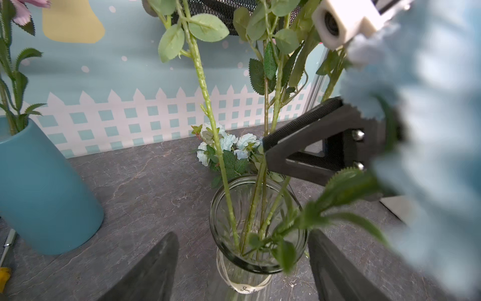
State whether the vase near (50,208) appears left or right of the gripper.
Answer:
Going by the photo, left.
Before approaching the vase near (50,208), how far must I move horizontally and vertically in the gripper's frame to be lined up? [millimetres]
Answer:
The gripper should go 284 millimetres left and 102 millimetres down.
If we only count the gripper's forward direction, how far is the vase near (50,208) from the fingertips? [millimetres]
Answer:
Roughly 121 millimetres ahead of the tips.
